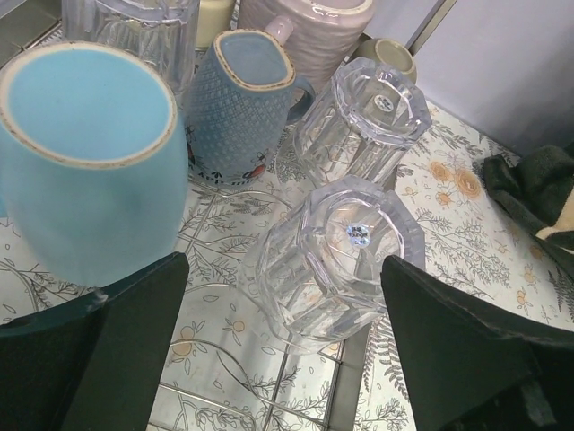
Tell the distance of the fingers tips to the light blue mug at column 94, row 156. I need it in cm.

8.0 centimetres.

Give the distance from the end effector fingertips to the grey-blue mug at column 246, row 81. I need it in cm.

9.6 centimetres.

